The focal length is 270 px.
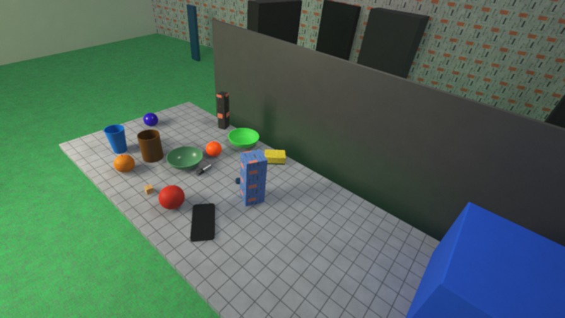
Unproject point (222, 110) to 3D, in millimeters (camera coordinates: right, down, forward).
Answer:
(-292, -234, 1331)

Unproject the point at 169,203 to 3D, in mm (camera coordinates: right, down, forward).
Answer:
(-373, 146, 904)

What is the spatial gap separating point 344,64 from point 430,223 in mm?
762

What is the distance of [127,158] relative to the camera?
104.7 cm

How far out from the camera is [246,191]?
94.9cm

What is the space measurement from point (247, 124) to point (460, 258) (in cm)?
129.7

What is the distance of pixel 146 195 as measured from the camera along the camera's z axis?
3.249 ft

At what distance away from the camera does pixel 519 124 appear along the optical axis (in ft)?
2.76

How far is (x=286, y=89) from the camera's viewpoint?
4.478 ft

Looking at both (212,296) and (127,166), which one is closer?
(212,296)

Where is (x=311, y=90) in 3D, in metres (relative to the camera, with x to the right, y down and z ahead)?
(0.136, -0.317, 1.271)

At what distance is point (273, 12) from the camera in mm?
2199

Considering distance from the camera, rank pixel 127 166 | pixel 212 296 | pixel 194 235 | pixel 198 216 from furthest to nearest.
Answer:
pixel 127 166
pixel 198 216
pixel 194 235
pixel 212 296

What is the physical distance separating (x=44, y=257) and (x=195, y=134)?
1.01m

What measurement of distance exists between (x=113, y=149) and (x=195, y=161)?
344mm

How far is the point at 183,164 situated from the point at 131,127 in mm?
408

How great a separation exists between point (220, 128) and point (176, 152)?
0.984 feet

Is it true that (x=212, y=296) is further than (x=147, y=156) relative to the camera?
No

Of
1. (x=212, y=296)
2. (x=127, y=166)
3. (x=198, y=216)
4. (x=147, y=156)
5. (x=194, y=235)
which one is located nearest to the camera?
(x=212, y=296)

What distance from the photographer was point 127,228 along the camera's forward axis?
1593 mm

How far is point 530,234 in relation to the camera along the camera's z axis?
0.69 meters

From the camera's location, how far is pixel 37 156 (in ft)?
6.59
